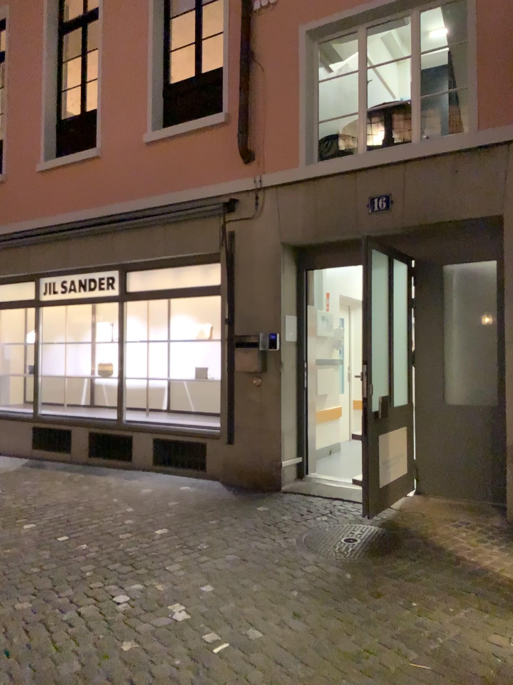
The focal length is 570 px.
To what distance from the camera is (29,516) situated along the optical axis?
471 cm

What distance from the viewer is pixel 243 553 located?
3.78 metres

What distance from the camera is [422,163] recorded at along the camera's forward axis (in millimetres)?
4871

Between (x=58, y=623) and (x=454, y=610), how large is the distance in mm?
2015

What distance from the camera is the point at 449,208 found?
15.4ft

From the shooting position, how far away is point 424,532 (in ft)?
13.7

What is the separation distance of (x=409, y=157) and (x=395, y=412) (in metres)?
2.18

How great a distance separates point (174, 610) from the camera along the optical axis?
9.86ft

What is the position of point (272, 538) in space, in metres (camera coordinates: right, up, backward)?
(0.12, -1.45, -4.09)

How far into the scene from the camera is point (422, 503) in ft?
16.2

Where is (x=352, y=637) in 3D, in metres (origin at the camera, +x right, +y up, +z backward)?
(0.46, -1.42, -2.69)

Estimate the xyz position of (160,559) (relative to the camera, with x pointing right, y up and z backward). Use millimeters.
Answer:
(-618, -1456, -3711)

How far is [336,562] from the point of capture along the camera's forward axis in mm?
3615

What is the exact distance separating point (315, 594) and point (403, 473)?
1.93 metres

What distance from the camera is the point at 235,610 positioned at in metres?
3.00
